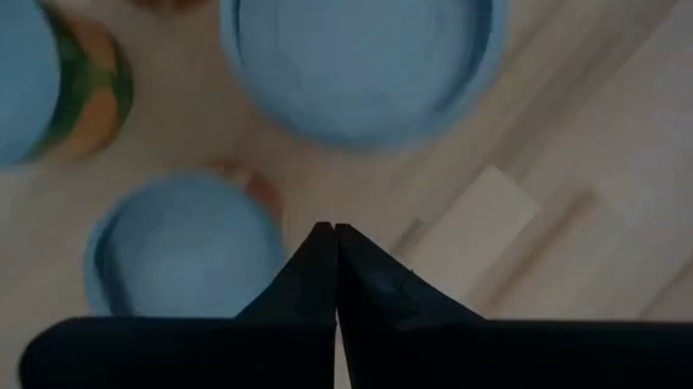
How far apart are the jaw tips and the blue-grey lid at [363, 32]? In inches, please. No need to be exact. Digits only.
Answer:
2
